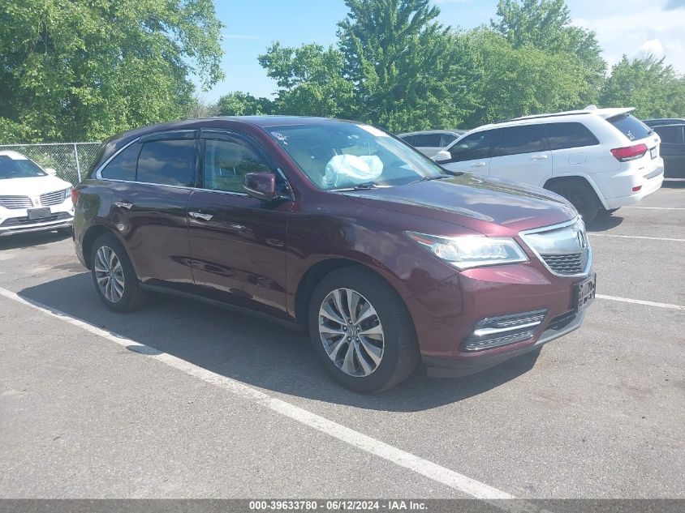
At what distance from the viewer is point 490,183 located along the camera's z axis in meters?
4.62

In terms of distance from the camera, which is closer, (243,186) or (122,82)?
(243,186)

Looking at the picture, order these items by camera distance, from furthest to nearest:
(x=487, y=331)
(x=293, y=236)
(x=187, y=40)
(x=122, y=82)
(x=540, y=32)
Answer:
(x=540, y=32), (x=187, y=40), (x=122, y=82), (x=293, y=236), (x=487, y=331)

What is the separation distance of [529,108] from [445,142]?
25.5 metres

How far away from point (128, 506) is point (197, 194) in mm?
2579

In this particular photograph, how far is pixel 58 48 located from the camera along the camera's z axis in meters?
20.0

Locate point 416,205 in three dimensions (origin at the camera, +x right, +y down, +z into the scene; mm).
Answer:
(455, -313, 3752)

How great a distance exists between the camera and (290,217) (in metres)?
4.11

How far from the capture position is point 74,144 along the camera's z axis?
55.2 feet

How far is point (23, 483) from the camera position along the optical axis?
3.04 m

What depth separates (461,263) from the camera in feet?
11.1

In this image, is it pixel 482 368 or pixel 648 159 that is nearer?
pixel 482 368

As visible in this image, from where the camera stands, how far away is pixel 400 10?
38.1m

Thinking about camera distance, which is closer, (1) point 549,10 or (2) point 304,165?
(2) point 304,165

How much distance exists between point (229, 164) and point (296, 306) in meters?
1.32

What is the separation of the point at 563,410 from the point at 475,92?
39.2 metres

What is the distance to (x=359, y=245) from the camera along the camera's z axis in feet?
12.0

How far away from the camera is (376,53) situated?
36.2m

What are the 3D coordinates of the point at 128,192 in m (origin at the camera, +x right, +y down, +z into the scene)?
(-1.92, -0.57, 5.49)

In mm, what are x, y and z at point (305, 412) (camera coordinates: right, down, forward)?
(-223, 941, 3699)

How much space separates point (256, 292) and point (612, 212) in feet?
27.5

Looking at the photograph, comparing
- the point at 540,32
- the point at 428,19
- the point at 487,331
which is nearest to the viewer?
the point at 487,331

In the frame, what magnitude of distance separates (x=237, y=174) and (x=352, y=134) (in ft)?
3.33
